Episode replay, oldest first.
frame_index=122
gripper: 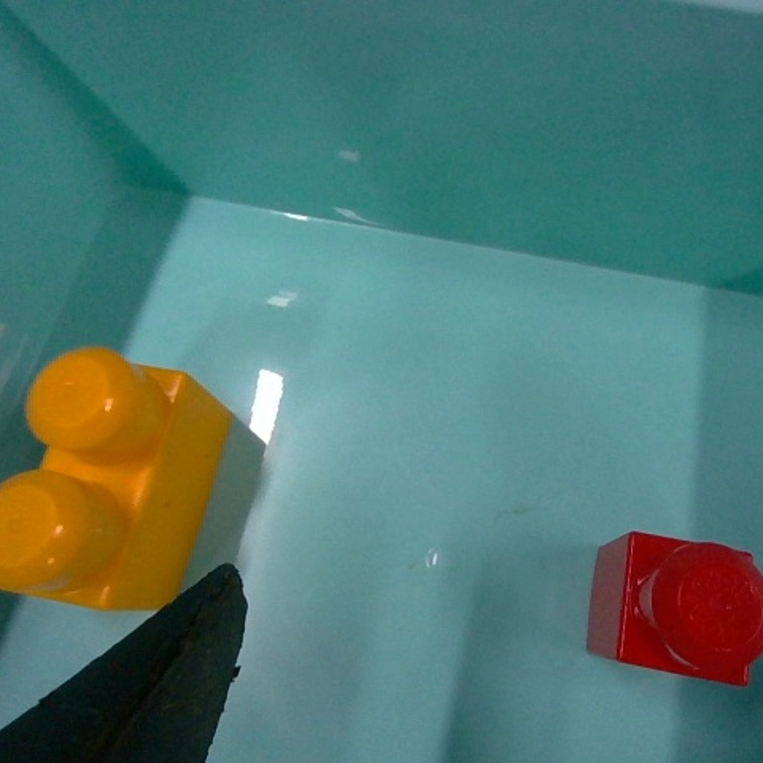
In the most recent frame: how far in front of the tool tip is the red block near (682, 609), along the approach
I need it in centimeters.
1.5
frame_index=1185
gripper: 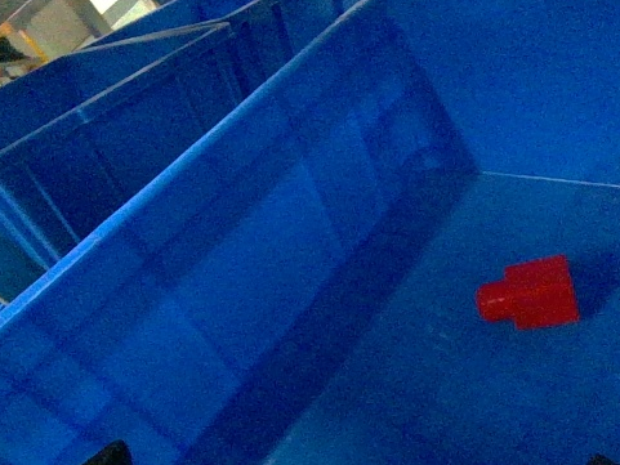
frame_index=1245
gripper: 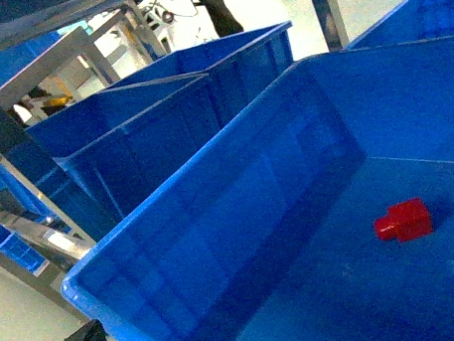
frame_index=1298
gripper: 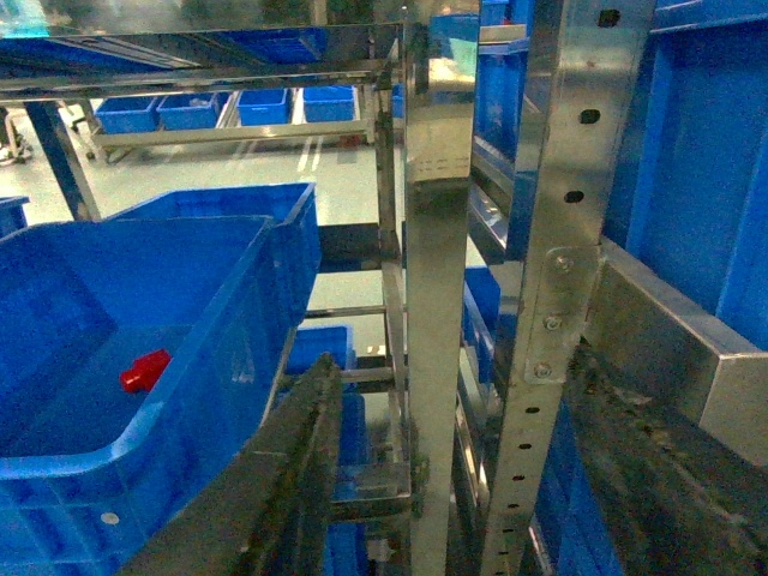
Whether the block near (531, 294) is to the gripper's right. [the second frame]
yes
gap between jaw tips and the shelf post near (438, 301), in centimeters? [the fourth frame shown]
21.8
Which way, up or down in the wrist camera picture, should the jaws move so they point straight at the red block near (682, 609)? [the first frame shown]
down
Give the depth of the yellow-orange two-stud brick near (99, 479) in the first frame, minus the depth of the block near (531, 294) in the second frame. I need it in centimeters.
-15.2
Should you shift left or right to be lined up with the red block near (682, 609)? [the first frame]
right
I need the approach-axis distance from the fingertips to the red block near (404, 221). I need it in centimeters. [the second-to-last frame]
29.8
